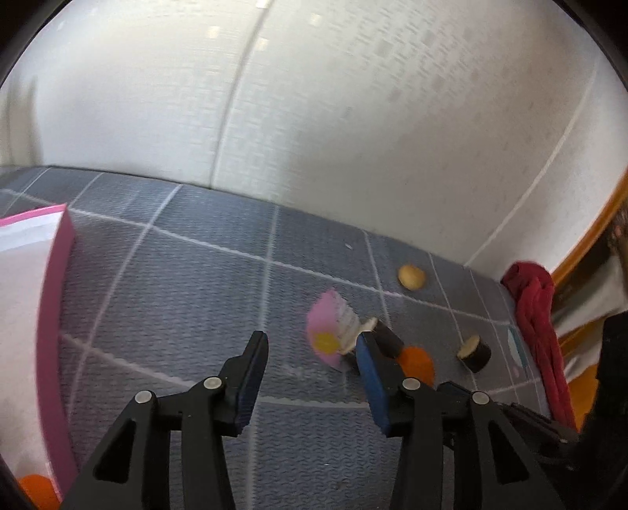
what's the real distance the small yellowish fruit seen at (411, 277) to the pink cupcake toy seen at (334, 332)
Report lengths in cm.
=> 10.8
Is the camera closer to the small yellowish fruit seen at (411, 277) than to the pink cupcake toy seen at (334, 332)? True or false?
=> false
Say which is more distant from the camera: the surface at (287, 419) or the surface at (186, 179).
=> surface at (186, 179)
